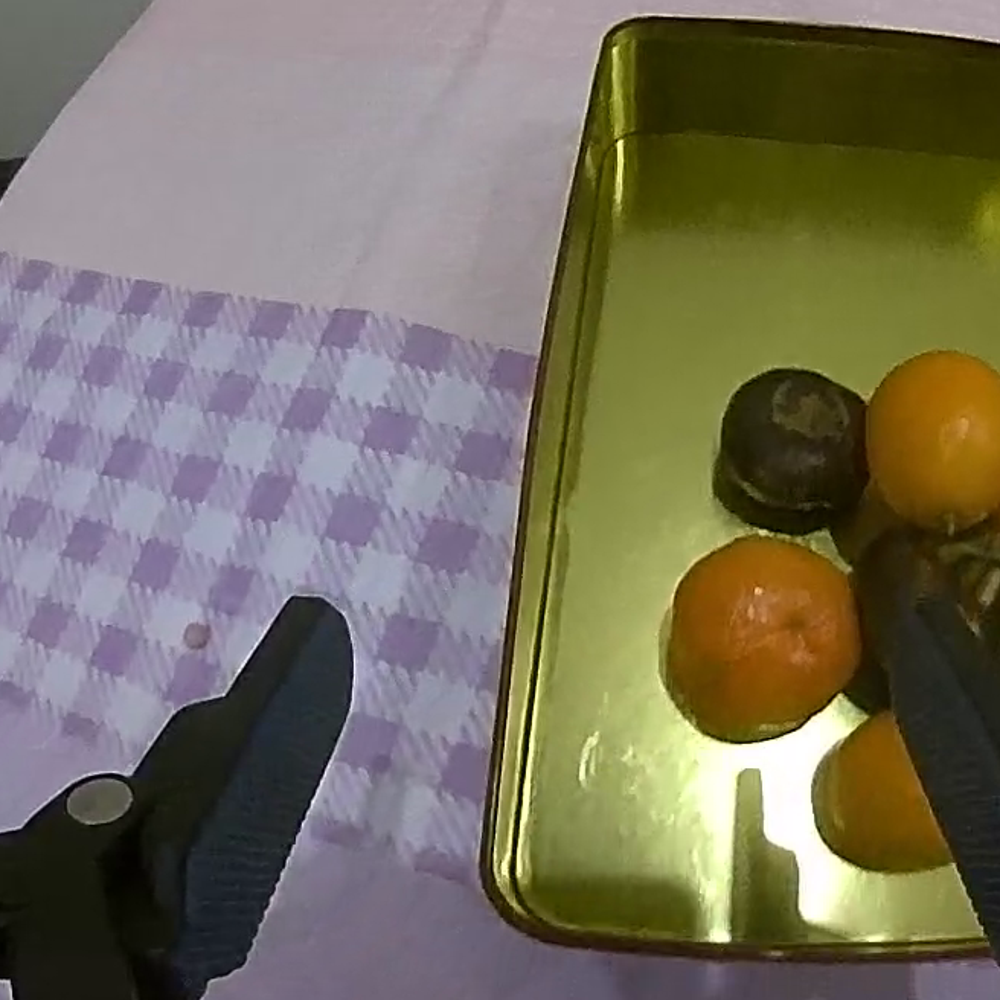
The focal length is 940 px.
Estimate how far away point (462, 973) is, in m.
0.17
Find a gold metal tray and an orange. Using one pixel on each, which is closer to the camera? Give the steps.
Gold metal tray: at (845, 203), depth ~ 27.9 cm
Orange: at (761, 650), depth ~ 17.8 cm
Compare the depths: 17.8 < 27.9
Answer: orange
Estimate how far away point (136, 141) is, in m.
0.31
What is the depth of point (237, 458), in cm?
23.9
